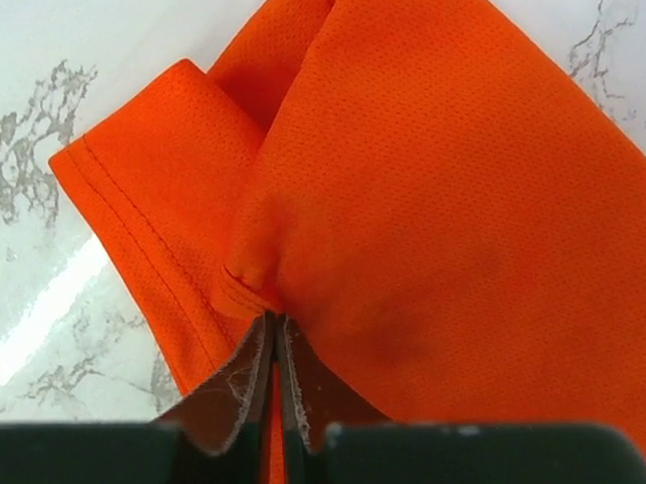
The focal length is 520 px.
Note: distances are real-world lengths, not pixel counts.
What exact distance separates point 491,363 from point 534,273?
2.8 cm

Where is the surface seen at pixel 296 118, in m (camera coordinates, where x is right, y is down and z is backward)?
(-0.007, -0.032, -0.136)

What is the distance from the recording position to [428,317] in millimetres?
151

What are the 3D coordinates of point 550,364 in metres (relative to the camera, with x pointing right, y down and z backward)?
(0.065, 0.035, -0.154)

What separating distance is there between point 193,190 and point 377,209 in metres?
0.051

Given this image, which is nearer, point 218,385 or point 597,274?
point 218,385

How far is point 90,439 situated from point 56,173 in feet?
0.440

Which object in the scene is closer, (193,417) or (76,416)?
(193,417)

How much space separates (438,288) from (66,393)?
0.387 feet

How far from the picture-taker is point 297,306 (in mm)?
149

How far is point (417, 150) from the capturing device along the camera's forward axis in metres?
0.141

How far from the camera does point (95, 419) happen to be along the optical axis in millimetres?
157

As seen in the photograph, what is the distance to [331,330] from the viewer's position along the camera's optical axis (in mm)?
152

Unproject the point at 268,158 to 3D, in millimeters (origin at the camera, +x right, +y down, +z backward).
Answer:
(-14, -22, -137)

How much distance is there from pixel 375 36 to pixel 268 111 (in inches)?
1.40

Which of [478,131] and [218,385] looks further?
[478,131]

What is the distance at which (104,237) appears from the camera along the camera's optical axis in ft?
0.484

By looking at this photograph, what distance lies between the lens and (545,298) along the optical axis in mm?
151

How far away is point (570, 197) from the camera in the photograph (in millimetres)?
147

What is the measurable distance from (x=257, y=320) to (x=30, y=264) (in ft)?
0.244

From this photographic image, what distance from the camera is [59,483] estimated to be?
0.098ft
